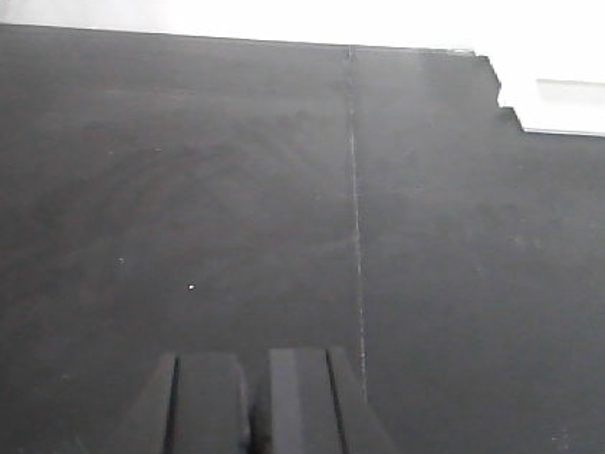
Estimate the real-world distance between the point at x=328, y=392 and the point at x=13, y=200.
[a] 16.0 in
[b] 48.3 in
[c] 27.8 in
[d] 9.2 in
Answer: a
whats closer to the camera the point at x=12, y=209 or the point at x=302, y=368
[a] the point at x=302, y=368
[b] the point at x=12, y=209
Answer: a
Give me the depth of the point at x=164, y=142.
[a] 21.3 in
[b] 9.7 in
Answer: a
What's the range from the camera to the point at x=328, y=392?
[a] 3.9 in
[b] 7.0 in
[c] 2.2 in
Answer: a
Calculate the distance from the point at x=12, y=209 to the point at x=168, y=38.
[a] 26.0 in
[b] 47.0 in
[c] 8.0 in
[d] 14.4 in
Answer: d
